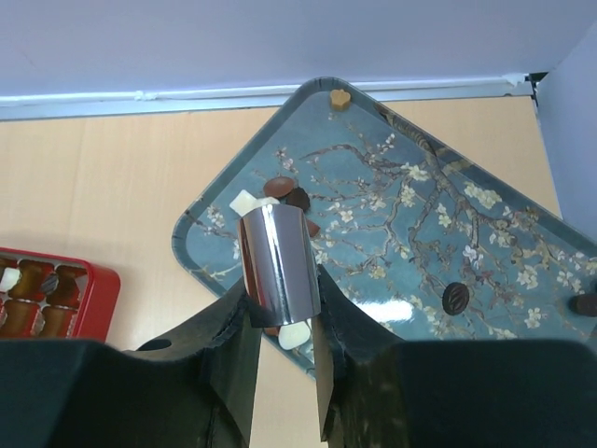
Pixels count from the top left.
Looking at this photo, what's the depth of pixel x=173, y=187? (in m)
Approximately 0.462 m
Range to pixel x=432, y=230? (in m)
Approximately 0.425 m
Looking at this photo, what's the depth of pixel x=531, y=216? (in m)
Approximately 0.424 m
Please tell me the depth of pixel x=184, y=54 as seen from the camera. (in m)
Approximately 0.450 m
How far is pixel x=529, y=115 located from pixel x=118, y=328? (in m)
Approximately 0.568 m
